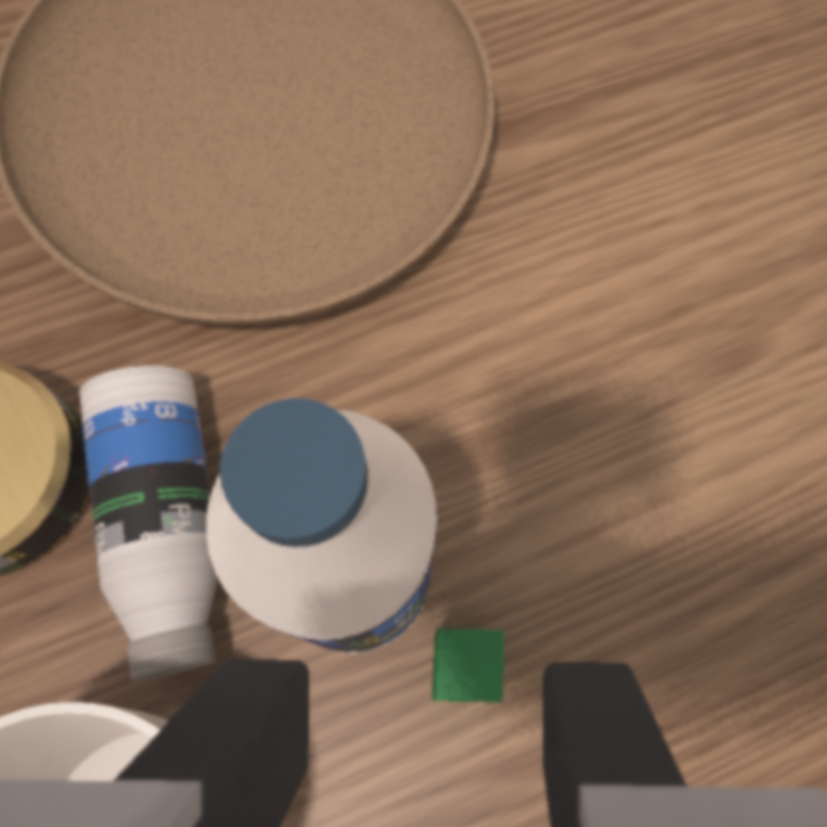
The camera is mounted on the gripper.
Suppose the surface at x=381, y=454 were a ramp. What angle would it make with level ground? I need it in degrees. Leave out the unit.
65
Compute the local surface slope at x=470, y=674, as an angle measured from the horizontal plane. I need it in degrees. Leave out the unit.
0
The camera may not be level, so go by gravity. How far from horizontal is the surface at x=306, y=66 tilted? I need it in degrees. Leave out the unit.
0
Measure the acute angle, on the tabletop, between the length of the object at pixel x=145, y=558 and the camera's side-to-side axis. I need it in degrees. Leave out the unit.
77
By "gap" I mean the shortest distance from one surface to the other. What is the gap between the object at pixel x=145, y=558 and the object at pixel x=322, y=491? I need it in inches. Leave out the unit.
0.8
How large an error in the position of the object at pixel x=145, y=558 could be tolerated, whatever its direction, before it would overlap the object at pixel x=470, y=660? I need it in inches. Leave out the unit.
3.3
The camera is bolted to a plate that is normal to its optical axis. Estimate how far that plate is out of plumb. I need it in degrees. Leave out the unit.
73
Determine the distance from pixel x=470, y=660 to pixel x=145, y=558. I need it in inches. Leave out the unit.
4.9
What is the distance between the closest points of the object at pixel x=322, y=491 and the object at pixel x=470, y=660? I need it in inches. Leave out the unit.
0.4
